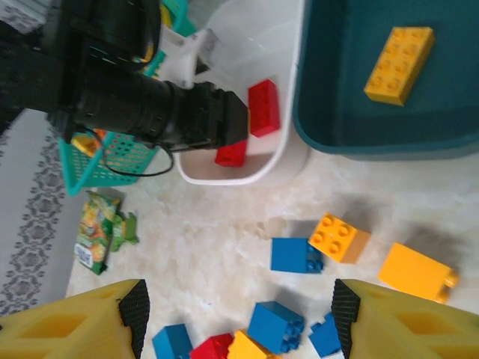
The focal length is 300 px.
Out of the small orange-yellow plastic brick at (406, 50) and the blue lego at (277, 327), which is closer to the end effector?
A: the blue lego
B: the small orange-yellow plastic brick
A

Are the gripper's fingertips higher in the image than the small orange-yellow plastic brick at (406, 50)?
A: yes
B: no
B

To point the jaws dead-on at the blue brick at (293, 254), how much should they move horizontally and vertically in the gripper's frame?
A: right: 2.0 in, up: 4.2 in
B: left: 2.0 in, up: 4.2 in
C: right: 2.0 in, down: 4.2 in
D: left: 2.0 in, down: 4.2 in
C

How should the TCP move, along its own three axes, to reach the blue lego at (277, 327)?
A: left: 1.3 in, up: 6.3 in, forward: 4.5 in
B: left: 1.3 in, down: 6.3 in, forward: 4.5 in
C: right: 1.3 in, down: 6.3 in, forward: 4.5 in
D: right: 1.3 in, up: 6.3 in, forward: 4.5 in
C

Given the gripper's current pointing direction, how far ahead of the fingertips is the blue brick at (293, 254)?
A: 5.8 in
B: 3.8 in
A

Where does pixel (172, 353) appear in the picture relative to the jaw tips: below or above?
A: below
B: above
A

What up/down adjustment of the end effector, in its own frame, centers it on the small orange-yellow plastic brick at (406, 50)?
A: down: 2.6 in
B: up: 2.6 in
B

